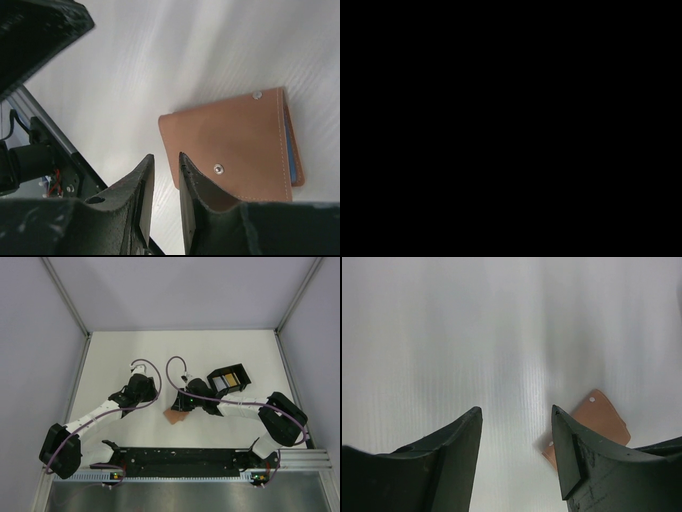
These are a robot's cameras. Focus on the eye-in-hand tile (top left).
How far from the camera would you say the card holder near x=232, y=141 is? A rough figure will do. Write numbers in words.
one hundred sixty-six millimetres

What is the distance between the camera and point x=39, y=5? A rough figure will do. Write numbers in words.
one hundred eight millimetres

Does point x=301, y=198 or point x=87, y=5 sit farther from the camera?
point x=87, y=5

what is distance of point x=279, y=117 to the camera
A rough figure will do. Write numbers in words.
one hundred forty-three millimetres

Does point x=301, y=40 or point x=159, y=212 sit farther from the camera?
point x=159, y=212

What's the distance from my viewpoint to point x=320, y=55? A rough figure will do. Write numbers in words.
one hundred thirty-three millimetres

